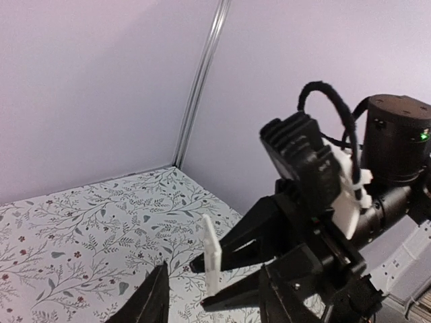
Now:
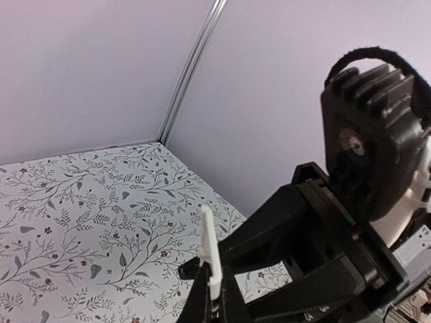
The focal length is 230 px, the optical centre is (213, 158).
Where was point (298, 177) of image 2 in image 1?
[278, 189]
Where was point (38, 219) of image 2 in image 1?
[67, 244]
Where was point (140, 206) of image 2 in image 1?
[161, 227]
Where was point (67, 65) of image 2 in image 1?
[81, 104]
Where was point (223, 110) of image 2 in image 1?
[231, 130]
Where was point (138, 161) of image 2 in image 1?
[156, 186]
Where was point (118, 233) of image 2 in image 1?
[143, 253]
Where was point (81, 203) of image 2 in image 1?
[106, 228]
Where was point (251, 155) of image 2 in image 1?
[261, 170]
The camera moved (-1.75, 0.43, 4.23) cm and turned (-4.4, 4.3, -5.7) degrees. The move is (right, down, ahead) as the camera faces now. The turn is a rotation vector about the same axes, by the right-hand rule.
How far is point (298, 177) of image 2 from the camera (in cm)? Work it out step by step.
In image 1: (278, 189)
Lens distortion: small
With the camera's turn undone = (278, 189) rotated by (4.4, -4.3, 5.7) degrees = (257, 176)
Shift in x = 257 - 298 = -41 px
Pixels from centre = 257 - 213 = 44 px
Depth = (focal length * move right - pixels from centre * move ahead) / shift = (230 * (-1.75) - 44 * 4.23) / (-41) = (-402.5 - 186.12) / (-41) = -588.62 / (-41) = 14.4 cm
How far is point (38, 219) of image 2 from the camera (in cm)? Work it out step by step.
In image 1: (67, 244)
Lens distortion: too large to triangulate
Depth by eye ≈ 35.5 cm
